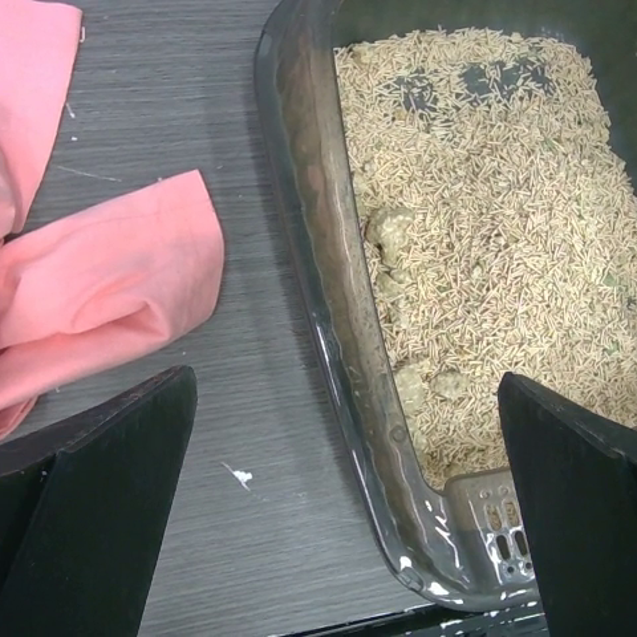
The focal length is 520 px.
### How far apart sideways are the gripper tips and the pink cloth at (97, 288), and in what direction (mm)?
left 137

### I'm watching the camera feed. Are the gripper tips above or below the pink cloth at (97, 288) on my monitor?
below

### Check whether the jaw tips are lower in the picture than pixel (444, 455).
no

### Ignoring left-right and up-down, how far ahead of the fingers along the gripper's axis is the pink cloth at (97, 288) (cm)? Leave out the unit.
10.9

